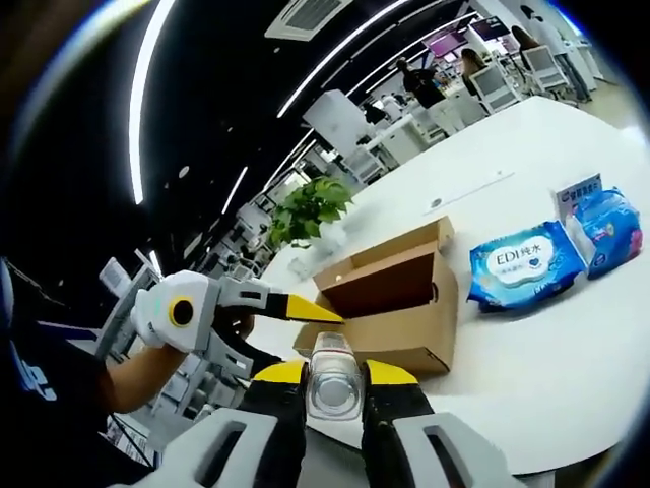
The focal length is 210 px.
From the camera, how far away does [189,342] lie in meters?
0.152

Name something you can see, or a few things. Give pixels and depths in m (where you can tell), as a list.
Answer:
- table [569, 347]
- open cardboard box [396, 305]: 0.406 m
- wipes [518, 265]: 0.212 m

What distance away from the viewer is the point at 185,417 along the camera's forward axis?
1396 mm

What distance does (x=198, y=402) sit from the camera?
168.3 centimetres

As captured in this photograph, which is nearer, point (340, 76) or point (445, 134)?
point (445, 134)

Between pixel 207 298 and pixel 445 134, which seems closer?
pixel 207 298

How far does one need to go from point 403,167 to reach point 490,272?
92.6 cm

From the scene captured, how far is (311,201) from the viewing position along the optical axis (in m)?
0.778

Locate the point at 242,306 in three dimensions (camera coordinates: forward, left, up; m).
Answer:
(0.188, 0.088, -0.043)

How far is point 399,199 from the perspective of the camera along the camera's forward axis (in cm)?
75.9

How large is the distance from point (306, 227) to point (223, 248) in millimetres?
5989

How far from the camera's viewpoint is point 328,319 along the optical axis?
0.566 feet

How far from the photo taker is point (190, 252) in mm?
5098

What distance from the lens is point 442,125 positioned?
2.138 metres

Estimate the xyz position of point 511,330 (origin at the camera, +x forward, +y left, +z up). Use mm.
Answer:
(198, -230, -91)

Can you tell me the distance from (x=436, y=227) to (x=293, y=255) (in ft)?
3.658

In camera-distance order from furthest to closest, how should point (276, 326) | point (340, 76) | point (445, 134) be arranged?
point (340, 76)
point (445, 134)
point (276, 326)

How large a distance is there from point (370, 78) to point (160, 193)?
5923mm
